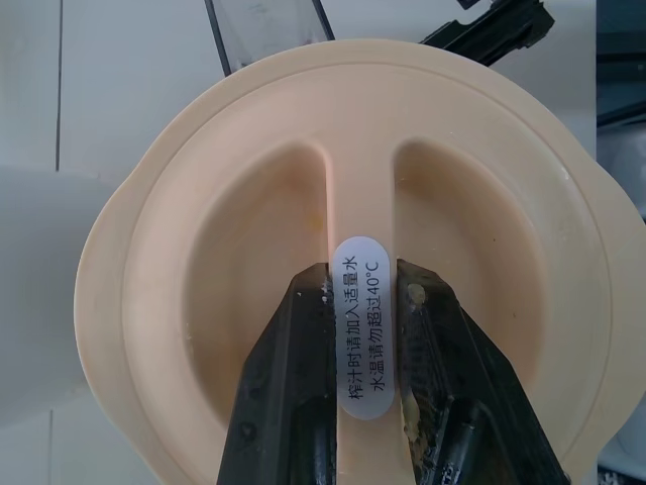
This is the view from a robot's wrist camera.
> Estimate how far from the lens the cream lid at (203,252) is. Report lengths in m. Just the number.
0.097
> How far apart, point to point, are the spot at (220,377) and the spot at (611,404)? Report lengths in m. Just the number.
0.094
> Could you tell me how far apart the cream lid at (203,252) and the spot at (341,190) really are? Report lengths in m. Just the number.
0.037
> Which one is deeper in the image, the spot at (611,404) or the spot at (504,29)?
spot at (504,29)
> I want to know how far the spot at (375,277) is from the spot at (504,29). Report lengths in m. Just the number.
0.113
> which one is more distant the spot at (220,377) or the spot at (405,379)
spot at (220,377)
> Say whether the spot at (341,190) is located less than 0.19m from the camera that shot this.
yes
